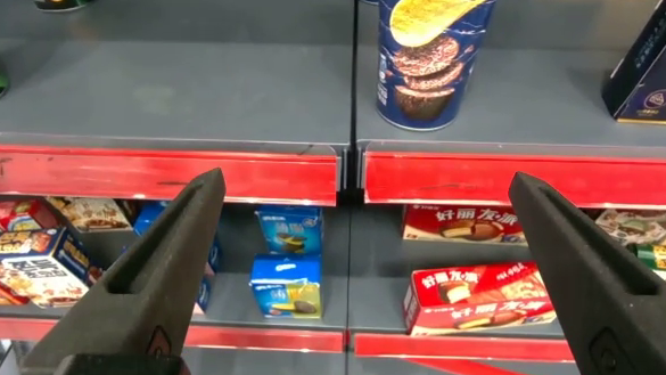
<question>Depth to the dark blue box seen at [664, 63], please. Use a full sentence.</question>
<answer>From the lens, the dark blue box seen at [664, 63] is about 25.2 centimeters away.</answer>
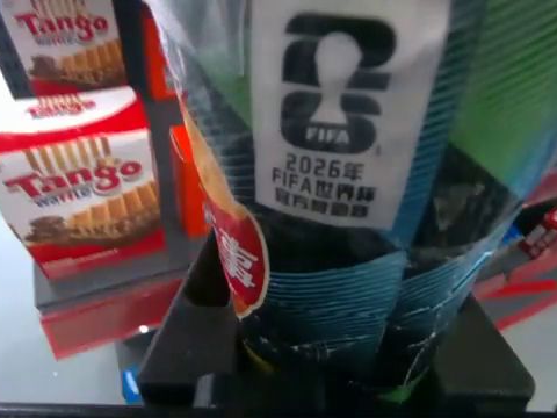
<question>Depth to pixel [106, 240], please. Use a full sentence.</question>
<answer>From the lens, pixel [106, 240] is about 30.6 centimeters away.</answer>
